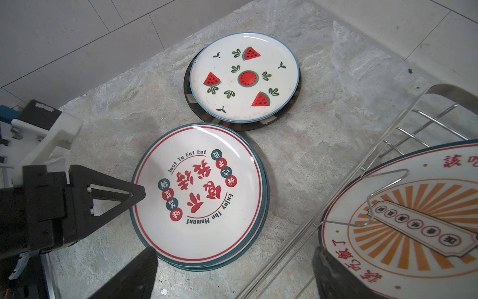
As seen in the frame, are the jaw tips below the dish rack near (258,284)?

No.

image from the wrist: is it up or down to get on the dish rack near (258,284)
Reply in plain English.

In the picture, down.

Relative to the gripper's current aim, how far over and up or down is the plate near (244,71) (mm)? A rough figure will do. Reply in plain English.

Slide 33 mm to the right and 87 mm up.

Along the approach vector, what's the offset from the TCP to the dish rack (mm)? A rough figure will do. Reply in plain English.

Around 67 mm forward.

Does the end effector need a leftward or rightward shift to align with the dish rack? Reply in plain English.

For the dish rack, it's right.

